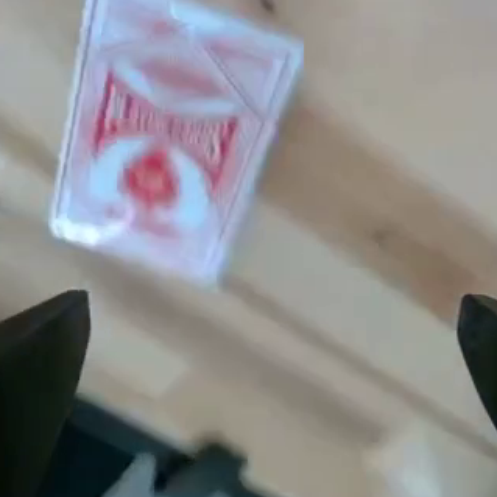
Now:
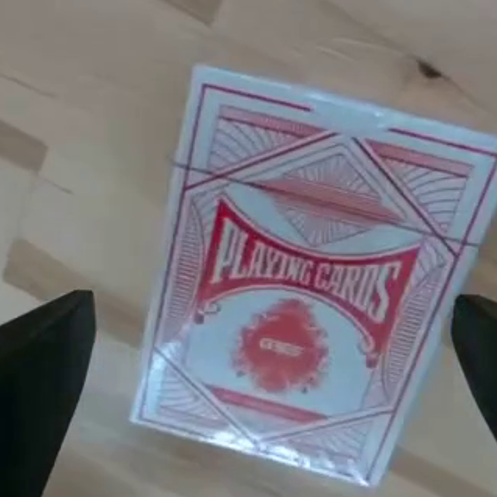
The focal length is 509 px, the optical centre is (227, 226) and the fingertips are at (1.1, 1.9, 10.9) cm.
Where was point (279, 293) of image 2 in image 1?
[149, 142]
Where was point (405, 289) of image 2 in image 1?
[230, 144]
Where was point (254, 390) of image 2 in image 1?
[132, 209]
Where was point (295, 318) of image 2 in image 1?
[159, 159]
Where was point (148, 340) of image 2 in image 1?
[60, 172]
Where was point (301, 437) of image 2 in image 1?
[164, 244]
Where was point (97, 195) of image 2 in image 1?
[25, 56]
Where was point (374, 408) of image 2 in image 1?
[211, 225]
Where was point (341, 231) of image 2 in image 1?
[189, 101]
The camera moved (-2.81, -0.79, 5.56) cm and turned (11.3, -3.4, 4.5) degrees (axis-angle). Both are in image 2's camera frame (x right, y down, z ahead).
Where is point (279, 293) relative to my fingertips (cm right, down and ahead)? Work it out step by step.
Match in image 1: (149, 142)
Lens distortion: small
With the camera's turn undone = (149, 142) rotated by (-11.3, 3.4, -4.5) degrees = (178, 248)
Parallax in x = 178 - 279 = -101 px
Pixels from centre = 178 - 227 = -49 px
Depth = (focal length * move right - pixels from centre * move ahead) / parallax = (509 * (-2.81) - (-49) * 5.56) / (-101) = (-1430.29 - (-272.44)) / (-101) = -1157.85 / (-101) = 11.5 cm
Right of the camera = (x - centre x) * depth / focal length = (279 - 227) * 11.5 / 509 = 1.2 cm
Down from the camera = (y - centre y) * depth / focal length = (293 - 226) * 11.5 / 509 = 1.5 cm
From the fingertips = (right, down, depth) - fingertips = (1.2, 1.5, 11.5) - (1.1, 1.9, 10.9) = (0.1, -0.4, 0.6) cm
Would the fingertips close on that exact spot? maybe
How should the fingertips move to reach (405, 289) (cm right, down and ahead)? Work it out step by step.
Match in image 1: (230, 144)
Lens distortion: small
With the camera's turn undone = (230, 144) rotated by (-11.3, 3.4, -4.5) degrees = (258, 244)
Parallax in x = 258 - 405 = -147 px
Pixels from centre = 258 - 227 = 31 px
Depth = (focal length * move right - pixels from centre * move ahead) / parallax = (509 * (-2.81) - 31 * 5.56) / (-147) = (-1430.29 - 172.36) / (-147) = -1602.65 / (-147) = 10.9 cm
Right of the camera = (x - centre x) * depth / focal length = (405 - 227) * 10.9 / 509 = 3.8 cm
Down from the camera = (y - centre y) * depth / focal length = (289 - 226) * 10.9 / 509 = 1.3 cm
From the fingertips = (right, down, depth) - fingertips = (3.8, 1.3, 10.9) - (1.1, 1.9, 10.9) = (2.7, -0.6, 0.0) cm
Would the fingertips close on that exact spot? maybe
